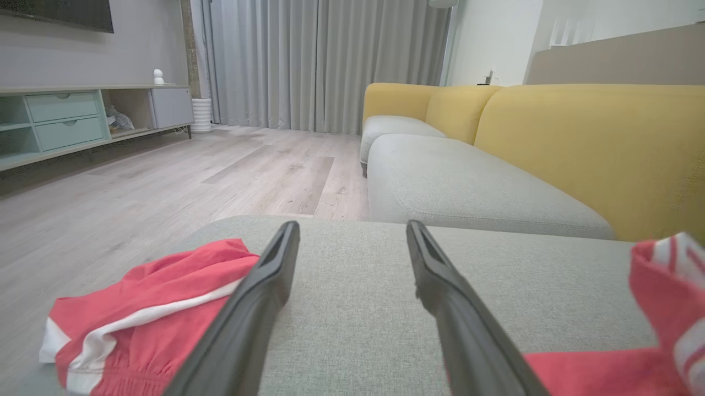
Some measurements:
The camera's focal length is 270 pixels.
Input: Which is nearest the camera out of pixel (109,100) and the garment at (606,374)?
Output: the garment at (606,374)
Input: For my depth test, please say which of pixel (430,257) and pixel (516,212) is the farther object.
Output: pixel (516,212)
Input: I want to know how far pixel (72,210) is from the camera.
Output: 117.0 cm
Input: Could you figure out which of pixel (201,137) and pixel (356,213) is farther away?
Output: pixel (201,137)
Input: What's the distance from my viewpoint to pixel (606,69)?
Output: 108.2 cm
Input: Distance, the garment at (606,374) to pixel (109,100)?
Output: 300.7 cm
